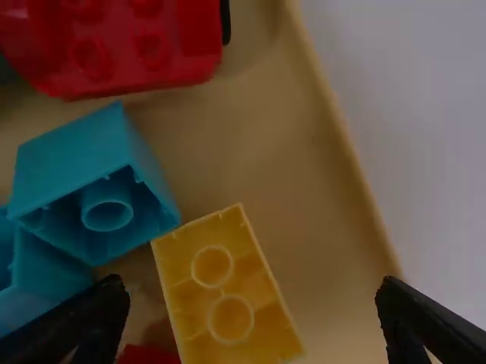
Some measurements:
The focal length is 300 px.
What's the end-effector-frame vertical offset between the gripper's line and the teal block located at (77, 159)? I need it in mm.
Approximately 45 mm up.
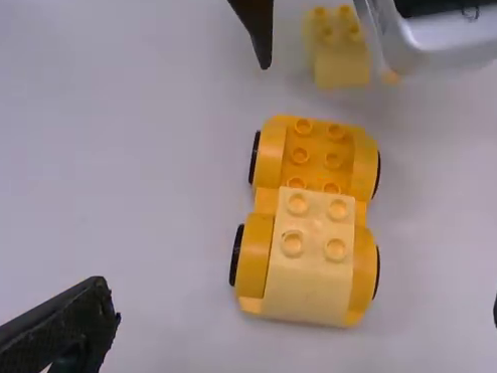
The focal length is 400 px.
What's the end-effector-frame vertical offset between the gripper's line and the small yellow block located at (339, 62)? I need it in mm.
Approximately 20 mm up.
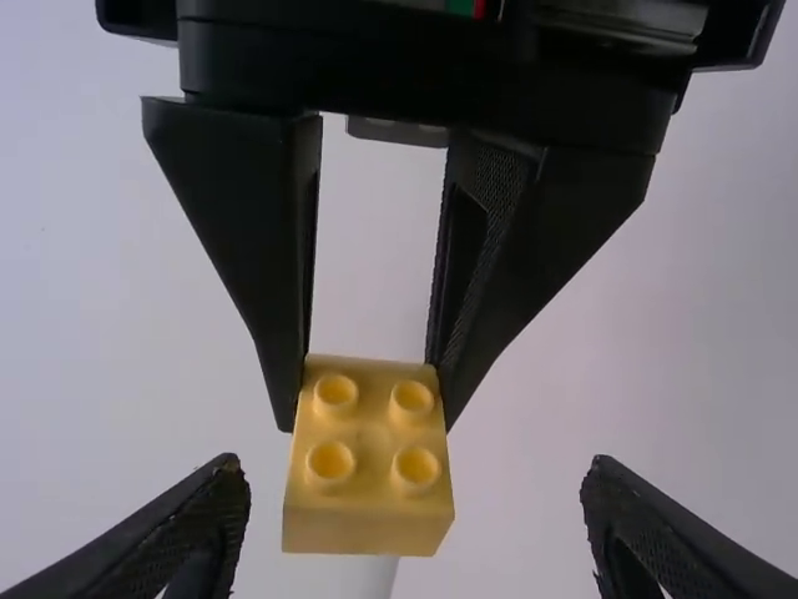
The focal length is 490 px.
What's the end-effector-frame vertical offset between the gripper's line and the yellow block located at (368, 454)? I need it in mm.
Approximately 6 mm up.
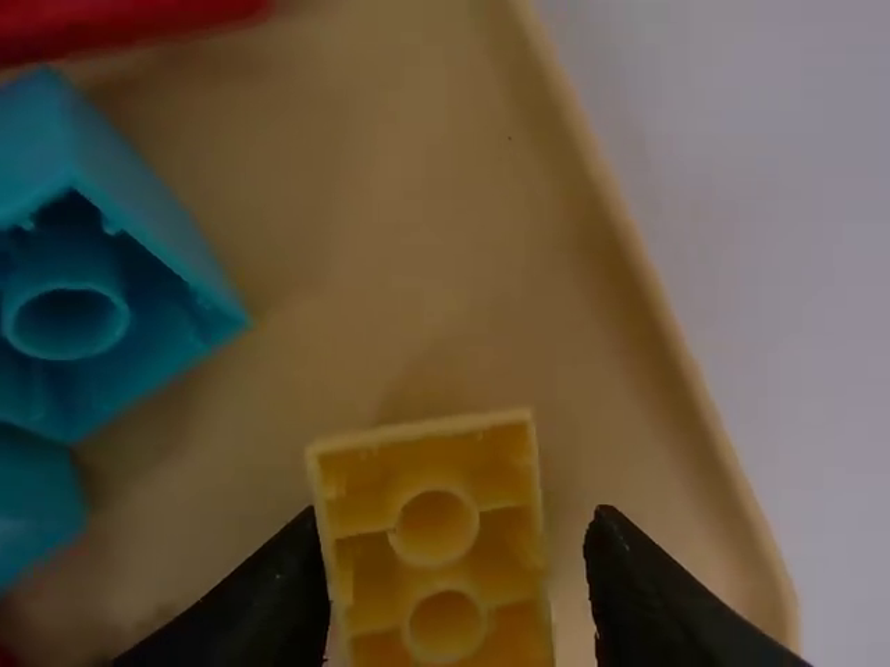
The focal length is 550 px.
What's the end-effector-frame vertical offset between the gripper's line and the tan tray located at (654, 292)? I need it in mm.
Approximately 37 mm up.
